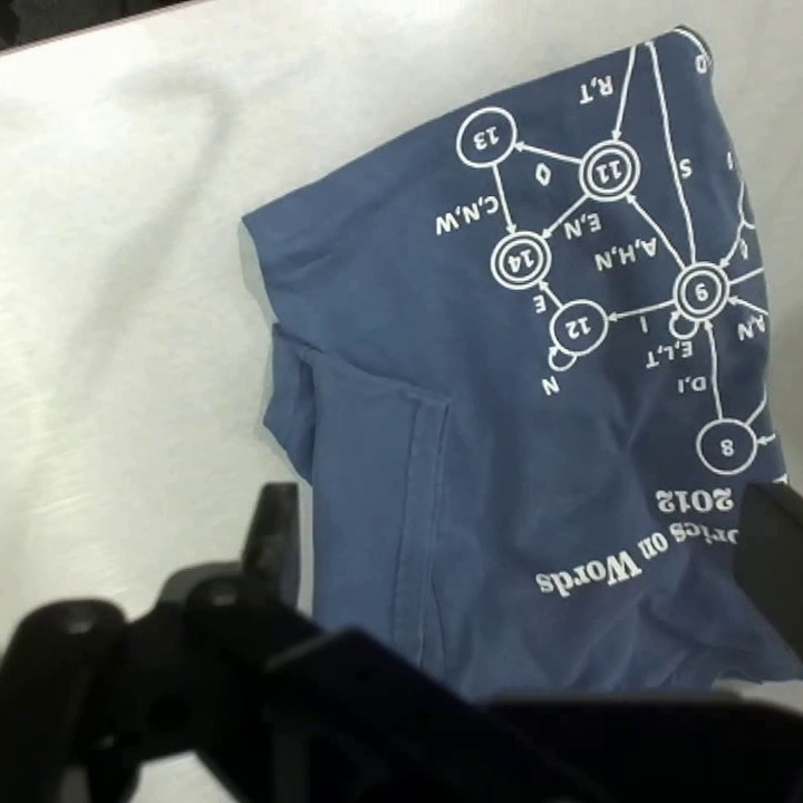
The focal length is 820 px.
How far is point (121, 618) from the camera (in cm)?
11.0
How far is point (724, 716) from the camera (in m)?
0.093
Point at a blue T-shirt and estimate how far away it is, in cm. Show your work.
Position in the image: (520, 416)
Endpoints: (270, 402), (766, 350)
Apparent span = sqrt((766 - 270)**2 + (402 - 350)**2) = 499 px
Real span ~ 23.8 cm
Distance from the camera = focal length * real span / apparent span = 820 * 23.8 / 499 = 39.1 cm
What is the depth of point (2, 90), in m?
0.374
